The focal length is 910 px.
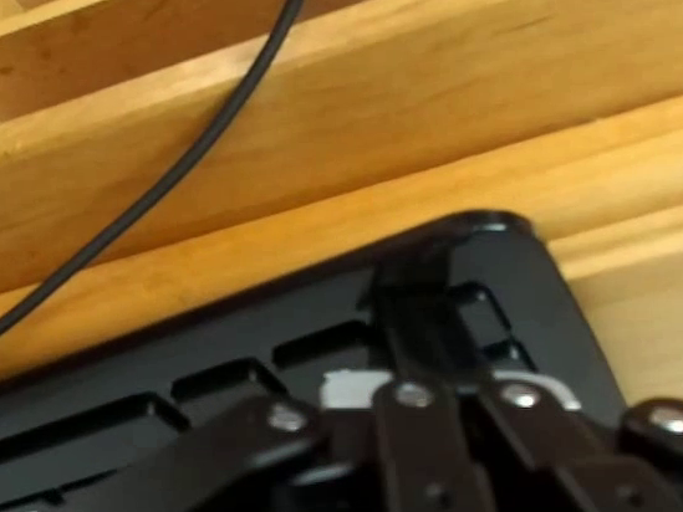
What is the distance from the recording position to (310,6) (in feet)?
1.168

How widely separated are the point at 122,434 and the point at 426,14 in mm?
114

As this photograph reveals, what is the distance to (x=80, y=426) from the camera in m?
0.190

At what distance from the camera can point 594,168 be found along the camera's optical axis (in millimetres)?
200

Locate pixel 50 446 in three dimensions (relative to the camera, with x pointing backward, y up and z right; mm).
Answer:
(-191, -41, -63)

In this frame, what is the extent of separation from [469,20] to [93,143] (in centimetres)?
9.3

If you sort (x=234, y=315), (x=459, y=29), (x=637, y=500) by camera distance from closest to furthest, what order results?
(x=637, y=500) < (x=234, y=315) < (x=459, y=29)

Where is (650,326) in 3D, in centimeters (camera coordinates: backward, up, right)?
(-23.0, -1.7, 7.4)

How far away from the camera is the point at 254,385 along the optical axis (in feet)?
0.600

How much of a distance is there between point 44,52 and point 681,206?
0.251 metres

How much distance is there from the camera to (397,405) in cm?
12.5

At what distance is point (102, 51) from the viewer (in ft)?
1.171

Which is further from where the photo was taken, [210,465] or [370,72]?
[370,72]

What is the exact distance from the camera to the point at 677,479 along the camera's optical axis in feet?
0.389

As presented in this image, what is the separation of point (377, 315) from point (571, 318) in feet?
0.135

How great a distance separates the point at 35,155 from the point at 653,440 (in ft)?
0.519

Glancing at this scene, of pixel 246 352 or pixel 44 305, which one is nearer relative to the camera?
pixel 246 352

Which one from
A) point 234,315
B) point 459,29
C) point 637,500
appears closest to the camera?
point 637,500

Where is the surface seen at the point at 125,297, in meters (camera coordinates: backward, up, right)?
(-0.213, -0.010, -0.052)

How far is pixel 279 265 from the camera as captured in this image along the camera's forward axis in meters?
0.207

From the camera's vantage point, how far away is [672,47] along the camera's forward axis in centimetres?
21.8

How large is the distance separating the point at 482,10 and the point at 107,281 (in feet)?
0.357
